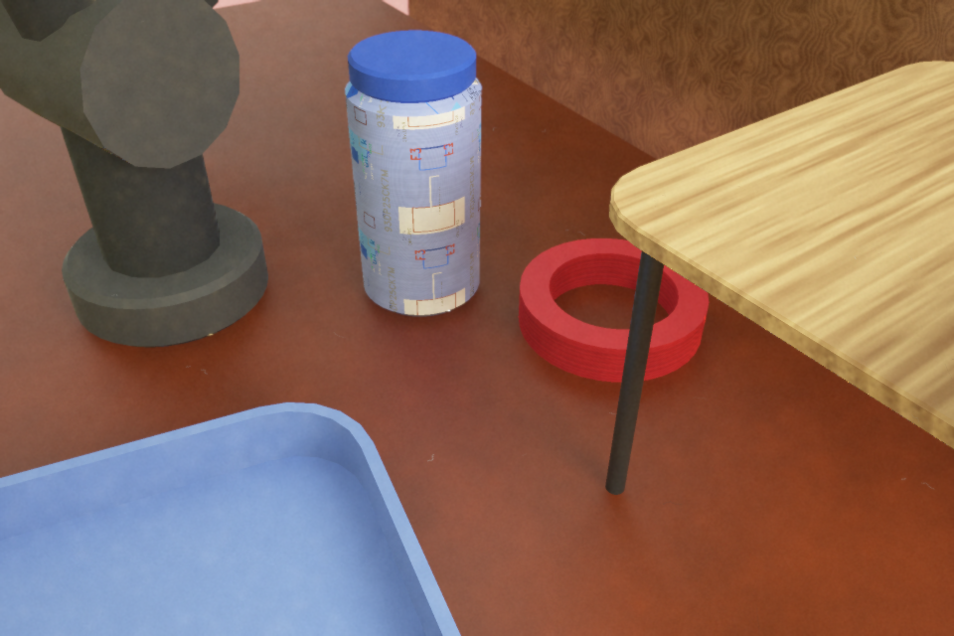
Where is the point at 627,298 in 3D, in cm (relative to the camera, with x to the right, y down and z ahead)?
(9.5, -1.2, 52.3)

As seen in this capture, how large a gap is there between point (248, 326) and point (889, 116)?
0.357 m

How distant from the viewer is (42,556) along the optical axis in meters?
0.366

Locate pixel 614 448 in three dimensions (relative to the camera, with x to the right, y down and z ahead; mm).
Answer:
(63, 60, 382)

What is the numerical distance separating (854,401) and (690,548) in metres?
0.144

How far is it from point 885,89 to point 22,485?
42.3 cm

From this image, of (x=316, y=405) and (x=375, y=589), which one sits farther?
(x=316, y=405)

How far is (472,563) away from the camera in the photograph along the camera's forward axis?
1.208ft

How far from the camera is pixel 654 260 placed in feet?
1.035

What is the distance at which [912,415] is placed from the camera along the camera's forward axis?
0.725ft

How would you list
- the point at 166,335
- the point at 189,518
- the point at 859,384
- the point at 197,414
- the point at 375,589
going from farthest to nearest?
the point at 166,335
the point at 197,414
the point at 189,518
the point at 375,589
the point at 859,384

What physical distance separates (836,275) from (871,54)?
387 millimetres

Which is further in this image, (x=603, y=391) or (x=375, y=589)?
(x=603, y=391)

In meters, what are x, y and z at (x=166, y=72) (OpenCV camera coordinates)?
(-0.152, -0.120, 0.407)

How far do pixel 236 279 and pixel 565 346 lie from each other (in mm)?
195

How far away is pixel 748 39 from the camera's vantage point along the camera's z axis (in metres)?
0.656

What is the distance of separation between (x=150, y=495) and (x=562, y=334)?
225 mm

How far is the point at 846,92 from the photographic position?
1.234 feet

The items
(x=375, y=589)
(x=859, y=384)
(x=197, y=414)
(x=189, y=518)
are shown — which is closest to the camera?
(x=859, y=384)

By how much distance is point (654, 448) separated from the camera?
0.423 m

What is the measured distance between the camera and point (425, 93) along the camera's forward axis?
1.368 feet

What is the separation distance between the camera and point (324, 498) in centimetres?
39.3

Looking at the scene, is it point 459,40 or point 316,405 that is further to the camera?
point 459,40
